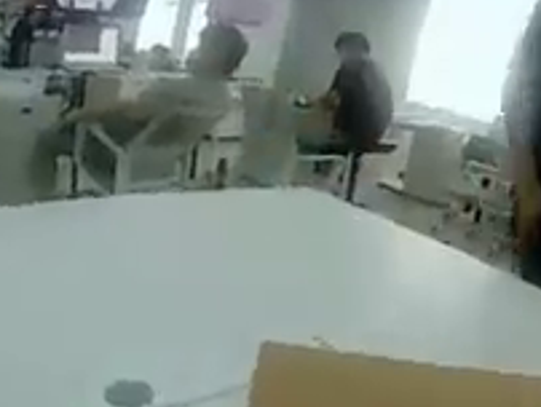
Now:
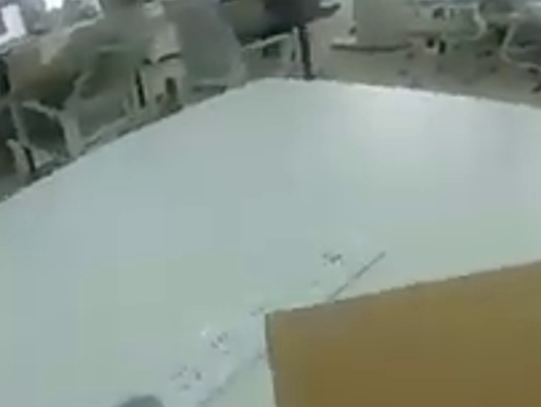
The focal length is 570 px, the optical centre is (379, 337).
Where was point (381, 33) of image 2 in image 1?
[426, 185]
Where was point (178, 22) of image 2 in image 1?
[248, 110]
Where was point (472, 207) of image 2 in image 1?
[446, 340]
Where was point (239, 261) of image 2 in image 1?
[246, 318]
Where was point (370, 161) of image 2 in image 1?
[376, 282]
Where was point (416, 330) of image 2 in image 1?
[368, 378]
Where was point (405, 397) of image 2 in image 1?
out of view
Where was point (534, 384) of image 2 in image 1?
out of view
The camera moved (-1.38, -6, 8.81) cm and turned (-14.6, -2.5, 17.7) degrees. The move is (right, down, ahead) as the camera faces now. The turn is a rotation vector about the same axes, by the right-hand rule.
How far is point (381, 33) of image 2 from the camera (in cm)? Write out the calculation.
Match in image 1: (426, 185)
Lens distortion: too large to triangulate
Estimated depth ≈ 388.9 cm
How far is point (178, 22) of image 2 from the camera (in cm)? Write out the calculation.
Match in image 1: (248, 110)
Lens distortion: too large to triangulate
Estimated depth ≈ 249.4 cm
